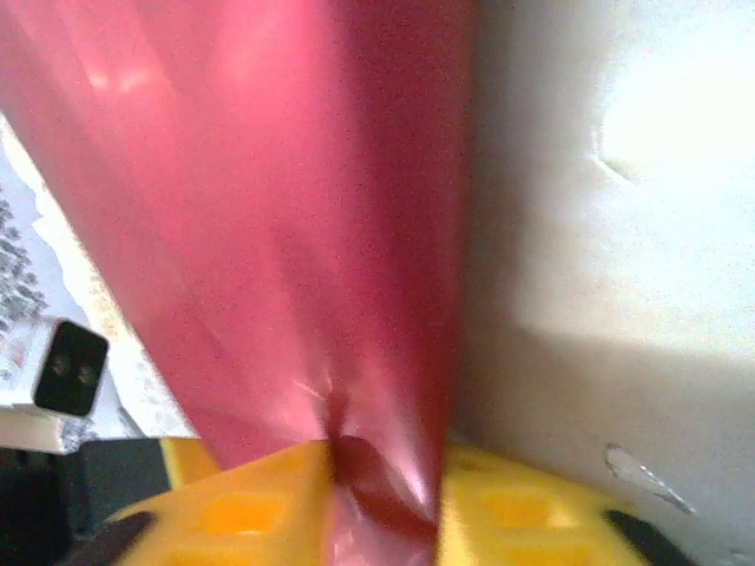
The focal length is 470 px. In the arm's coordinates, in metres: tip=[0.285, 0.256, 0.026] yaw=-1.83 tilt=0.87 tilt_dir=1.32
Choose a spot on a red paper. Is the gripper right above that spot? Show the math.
Red paper: at (253, 159)
Where the gripper would land: (380, 463)
Offset right in the image ≈ -0.036 m
Offset up in the image ≈ 0.056 m
Image right, in the arm's axes = (cos(yaw), sin(yaw)) = (cos(-1.83), sin(-1.83)) = (-0.256, -0.967)
Image up, in the arm's axes = (-sin(yaw), cos(yaw)) = (0.967, -0.256)
Move = offset right * image right + offset up * image up = -0.036 * (-0.256, -0.967) + 0.056 * (0.967, -0.256) = (0.063, 0.020) m
Target = tip + move = (0.285, 0.256) + (0.063, 0.020) = (0.348, 0.276) m
Length of the move = sqrt(0.063^2 + 0.020^2) = 0.066 m
Lined up (within 0.02 m)? 0.066 >= 0.02, so no
